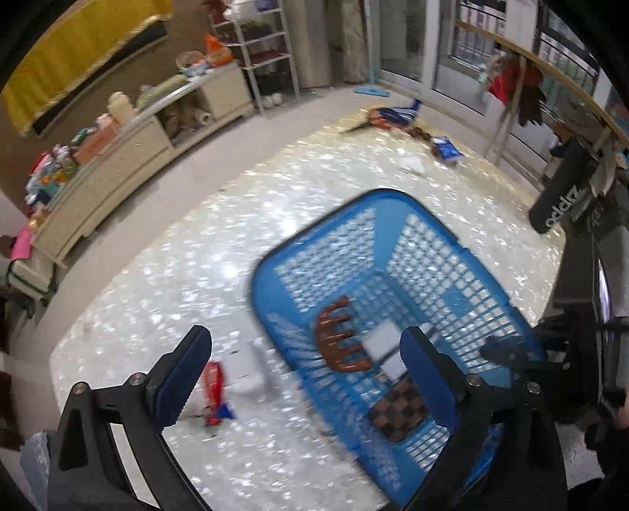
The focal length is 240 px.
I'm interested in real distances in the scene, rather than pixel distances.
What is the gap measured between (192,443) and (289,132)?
1488 millimetres

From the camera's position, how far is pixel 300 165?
0.466 m

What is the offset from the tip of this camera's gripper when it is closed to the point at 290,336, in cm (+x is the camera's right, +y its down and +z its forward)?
(-1.8, 3.5, 8.4)

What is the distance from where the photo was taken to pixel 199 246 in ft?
1.328

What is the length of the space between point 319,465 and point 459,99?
2.036m

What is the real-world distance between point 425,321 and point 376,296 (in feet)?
0.254

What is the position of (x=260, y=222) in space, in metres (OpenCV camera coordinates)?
(-0.086, -0.067, 0.411)

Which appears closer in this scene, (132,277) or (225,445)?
(225,445)

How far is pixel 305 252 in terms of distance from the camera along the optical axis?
228mm

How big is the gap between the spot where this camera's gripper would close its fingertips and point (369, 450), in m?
0.124

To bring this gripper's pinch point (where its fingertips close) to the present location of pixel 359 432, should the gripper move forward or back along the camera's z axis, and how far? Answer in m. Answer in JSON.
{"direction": "forward", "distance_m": 0.034}

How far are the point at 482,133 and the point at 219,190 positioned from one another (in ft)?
5.687

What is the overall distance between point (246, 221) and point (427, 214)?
30.8 centimetres

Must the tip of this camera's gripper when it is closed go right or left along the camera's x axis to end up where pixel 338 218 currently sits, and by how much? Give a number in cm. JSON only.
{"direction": "right", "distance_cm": 2.7}

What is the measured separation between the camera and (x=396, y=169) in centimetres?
43.6

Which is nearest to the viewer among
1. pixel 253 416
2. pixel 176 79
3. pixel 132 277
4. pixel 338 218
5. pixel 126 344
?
pixel 338 218

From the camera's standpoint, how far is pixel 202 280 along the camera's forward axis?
1.223 feet

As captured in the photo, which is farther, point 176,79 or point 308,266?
point 176,79

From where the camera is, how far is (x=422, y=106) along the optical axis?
4.448 ft

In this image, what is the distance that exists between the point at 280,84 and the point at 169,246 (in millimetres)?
1673

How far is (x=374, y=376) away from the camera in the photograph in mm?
270

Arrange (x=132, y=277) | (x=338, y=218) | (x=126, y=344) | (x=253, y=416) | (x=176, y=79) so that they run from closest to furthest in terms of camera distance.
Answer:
(x=338, y=218) → (x=253, y=416) → (x=126, y=344) → (x=132, y=277) → (x=176, y=79)

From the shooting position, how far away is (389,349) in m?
0.263

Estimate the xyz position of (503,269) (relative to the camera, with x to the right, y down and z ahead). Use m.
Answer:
(0.333, 0.015, 0.317)

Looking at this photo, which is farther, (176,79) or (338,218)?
(176,79)

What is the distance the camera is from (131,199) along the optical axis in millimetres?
1248

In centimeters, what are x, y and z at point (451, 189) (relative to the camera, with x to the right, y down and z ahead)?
(27.8, -14.1, 40.2)
